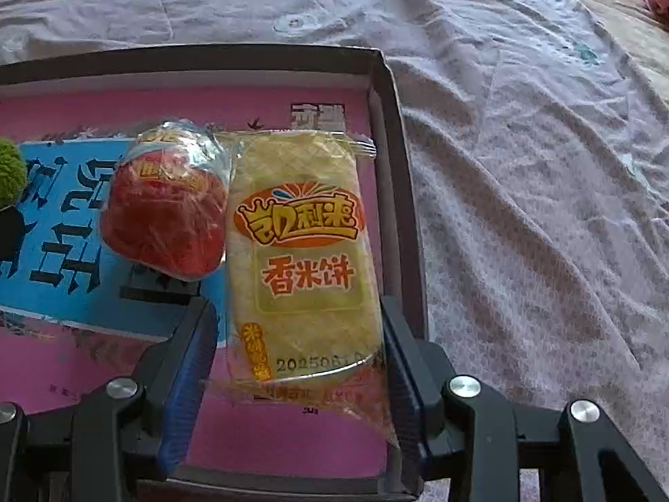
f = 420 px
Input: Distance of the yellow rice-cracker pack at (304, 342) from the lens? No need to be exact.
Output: The depth is 10 centimeters.
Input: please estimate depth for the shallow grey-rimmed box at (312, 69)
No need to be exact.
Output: Somewhere near 25 centimeters.
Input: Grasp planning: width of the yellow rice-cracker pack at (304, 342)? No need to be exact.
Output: Around 4 centimeters across.
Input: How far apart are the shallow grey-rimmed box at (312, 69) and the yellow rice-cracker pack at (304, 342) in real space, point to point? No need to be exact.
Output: Around 19 centimeters, point to point.
